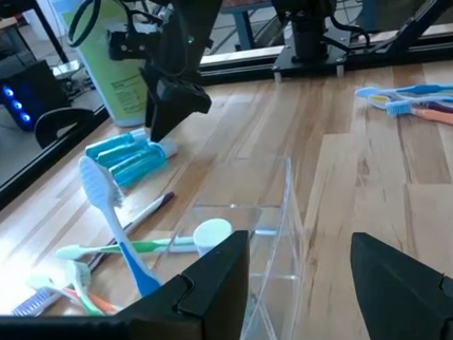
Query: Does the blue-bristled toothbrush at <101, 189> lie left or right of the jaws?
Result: left
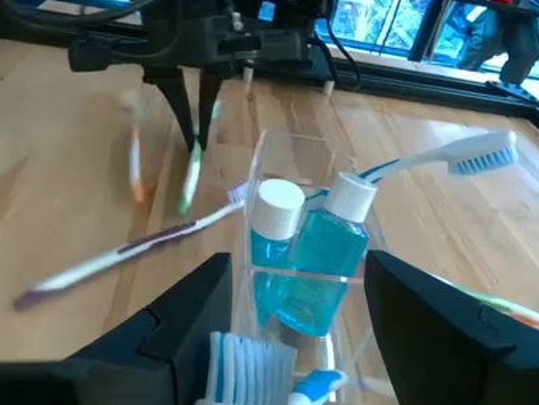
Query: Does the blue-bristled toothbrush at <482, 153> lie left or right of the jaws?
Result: right
